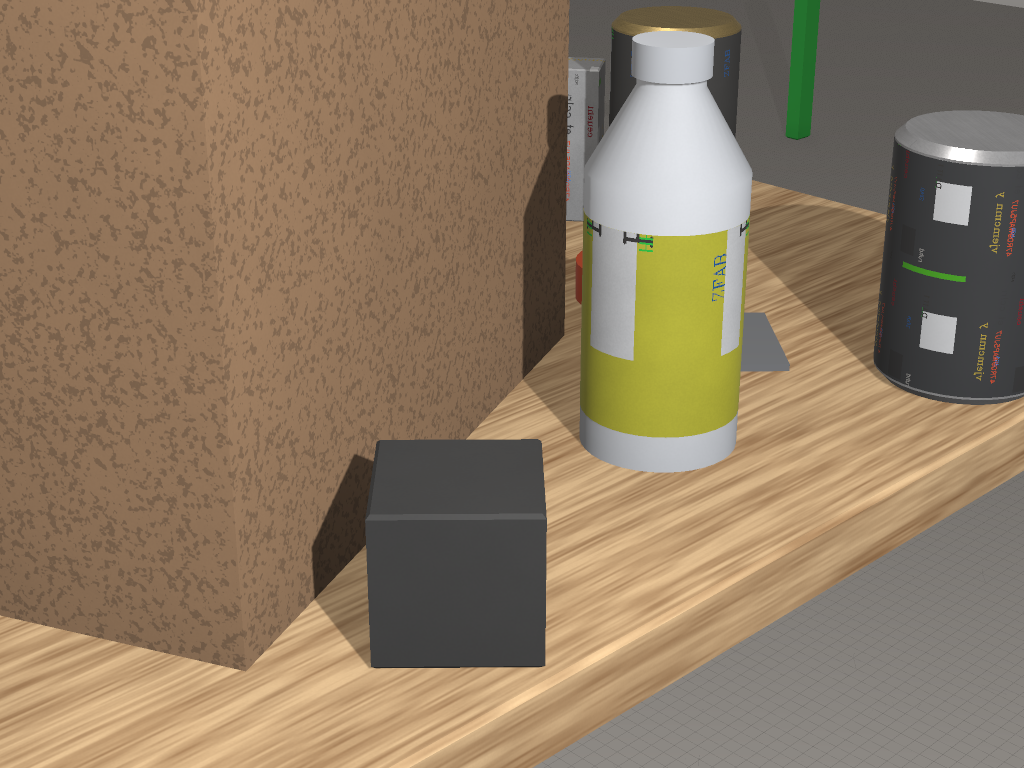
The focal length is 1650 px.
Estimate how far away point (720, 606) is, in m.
0.566
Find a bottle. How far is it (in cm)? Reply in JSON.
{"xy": [664, 268], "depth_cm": 60.7}
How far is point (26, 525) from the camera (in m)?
0.525
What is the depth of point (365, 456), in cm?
57.7
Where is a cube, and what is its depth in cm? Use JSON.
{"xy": [457, 554], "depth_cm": 49.9}
